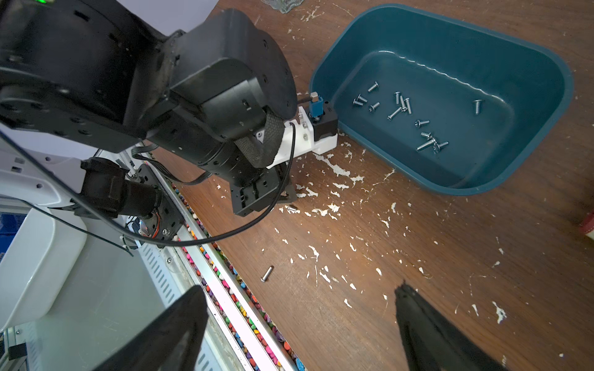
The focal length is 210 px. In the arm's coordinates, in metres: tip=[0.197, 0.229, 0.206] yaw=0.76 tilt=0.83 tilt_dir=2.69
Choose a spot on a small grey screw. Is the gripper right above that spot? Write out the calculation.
Small grey screw: at (477, 102)
Going straight down, the gripper lands at: (354, 266)
Error right in the picture ≈ 0.165 m
Error up in the picture ≈ 0.187 m
Picture right, in the arm's axes = (cos(yaw), sin(yaw)) = (cos(0.76), sin(0.76)) = (0.725, 0.689)
Picture up, in the arm's axes = (-sin(yaw), cos(yaw)) = (-0.689, 0.725)
Move = error right × picture right + error up × picture up = 0.165 × (0.725, 0.689) + 0.187 × (-0.689, 0.725) = (-0.009, 0.249) m
Goal = tip + move = (0.197, 0.229) + (-0.009, 0.249) = (0.188, 0.478) m
Length of the move = √((-0.009)² + 0.249²) = 0.249 m
Lined up (within 0.02 m)? 0.249 ≥ 0.02, so no
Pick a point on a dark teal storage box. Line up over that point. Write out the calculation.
Dark teal storage box: at (432, 57)
Going straight down, the gripper lands at: (354, 266)
Error right in the picture ≈ 0.124 m
Error up in the picture ≈ 0.255 m
Picture right, in the arm's axes = (cos(yaw), sin(yaw)) = (cos(0.76), sin(0.76)) = (0.725, 0.689)
Picture up, in the arm's axes = (-sin(yaw), cos(yaw)) = (-0.689, 0.725)
Move = error right × picture right + error up × picture up = 0.124 × (0.725, 0.689) + 0.255 × (-0.689, 0.725) = (-0.086, 0.270) m
Goal = tip + move = (0.197, 0.229) + (-0.086, 0.270) = (0.111, 0.499) m
Length of the move = √((-0.086)² + 0.270²) = 0.283 m
Already lined up (within 0.02 m)? 0.283 ≥ 0.02, so no
